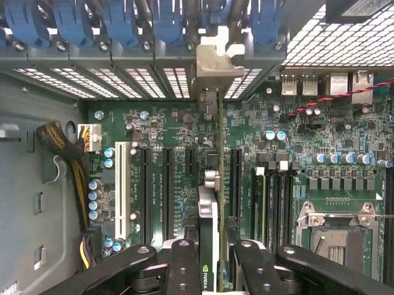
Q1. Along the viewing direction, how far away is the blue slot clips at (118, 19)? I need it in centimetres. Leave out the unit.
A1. 9.8

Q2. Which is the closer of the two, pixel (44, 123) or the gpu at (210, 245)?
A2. gpu at (210, 245)

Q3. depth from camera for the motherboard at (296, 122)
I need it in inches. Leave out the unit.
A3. 8.7

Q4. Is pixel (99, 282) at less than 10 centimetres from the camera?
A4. Yes

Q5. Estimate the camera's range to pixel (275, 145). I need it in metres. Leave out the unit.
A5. 0.222

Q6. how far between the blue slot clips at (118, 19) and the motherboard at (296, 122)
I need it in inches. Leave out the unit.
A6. 7.0

